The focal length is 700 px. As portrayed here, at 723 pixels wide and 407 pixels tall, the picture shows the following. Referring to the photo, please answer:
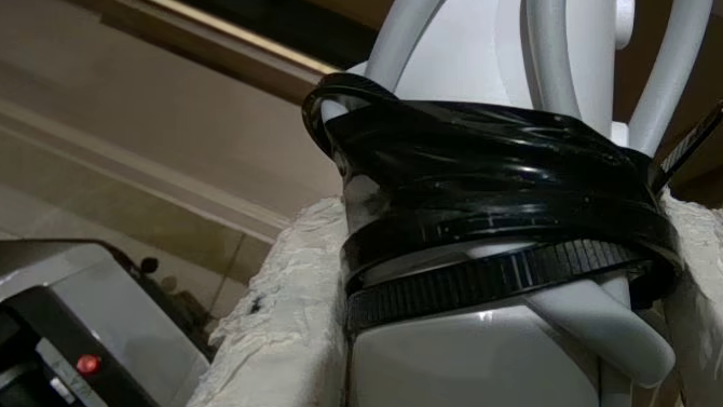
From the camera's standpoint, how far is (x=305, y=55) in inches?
39.57

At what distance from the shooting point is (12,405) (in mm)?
1014

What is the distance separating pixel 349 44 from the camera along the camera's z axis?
3.361 ft

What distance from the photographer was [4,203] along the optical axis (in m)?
1.260

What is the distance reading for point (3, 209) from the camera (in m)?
1.258

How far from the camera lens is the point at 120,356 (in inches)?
38.15

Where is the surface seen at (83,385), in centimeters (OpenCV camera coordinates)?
(-37.4, 25.0, 96.7)

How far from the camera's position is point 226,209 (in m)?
0.784

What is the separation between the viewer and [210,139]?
0.998m

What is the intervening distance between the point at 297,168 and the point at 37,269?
1.241 feet

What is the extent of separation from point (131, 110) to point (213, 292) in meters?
0.358

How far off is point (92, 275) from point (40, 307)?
8.0 cm

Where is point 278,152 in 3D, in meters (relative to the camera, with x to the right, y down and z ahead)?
(-0.112, -0.068, 0.990)

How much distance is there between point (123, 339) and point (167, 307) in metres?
0.071

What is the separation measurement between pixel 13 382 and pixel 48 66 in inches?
17.53

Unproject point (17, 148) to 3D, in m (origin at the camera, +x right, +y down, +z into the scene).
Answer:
(-0.584, -0.090, 1.274)

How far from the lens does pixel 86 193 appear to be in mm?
1258
